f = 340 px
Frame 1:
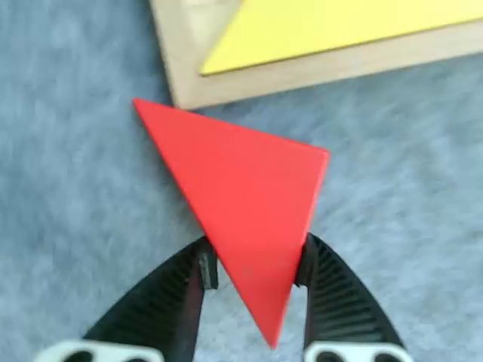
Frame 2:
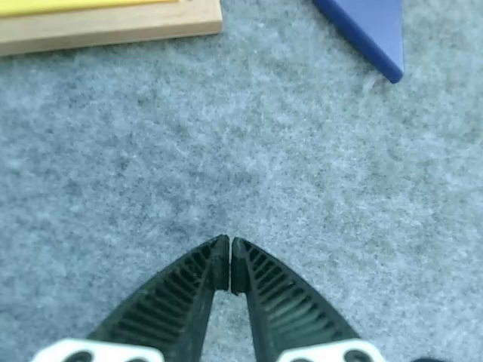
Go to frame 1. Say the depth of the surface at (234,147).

Approx. 11.0 cm

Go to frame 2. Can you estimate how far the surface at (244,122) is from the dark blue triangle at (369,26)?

Approx. 7.0 cm

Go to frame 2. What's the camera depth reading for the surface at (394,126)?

Approx. 14.8 cm

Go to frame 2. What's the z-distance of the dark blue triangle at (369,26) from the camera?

Approx. 14.7 cm

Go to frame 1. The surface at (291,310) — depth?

Approx. 15.9 cm

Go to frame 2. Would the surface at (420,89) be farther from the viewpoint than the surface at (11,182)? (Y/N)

Y

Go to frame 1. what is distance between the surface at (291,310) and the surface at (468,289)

Approx. 8.4 cm

